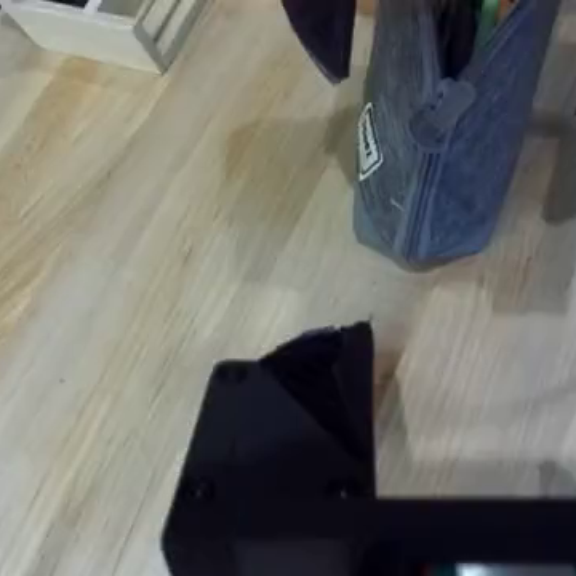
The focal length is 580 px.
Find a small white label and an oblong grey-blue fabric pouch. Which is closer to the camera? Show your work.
Small white label: pixel (370, 154), depth ≈ 30.3 cm
Oblong grey-blue fabric pouch: pixel (440, 125), depth ≈ 25.3 cm
Depths: 25.3 < 30.3
Closer to the camera: oblong grey-blue fabric pouch
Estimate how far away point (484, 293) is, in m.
0.316
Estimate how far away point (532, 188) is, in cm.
33.3
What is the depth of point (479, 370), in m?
0.302
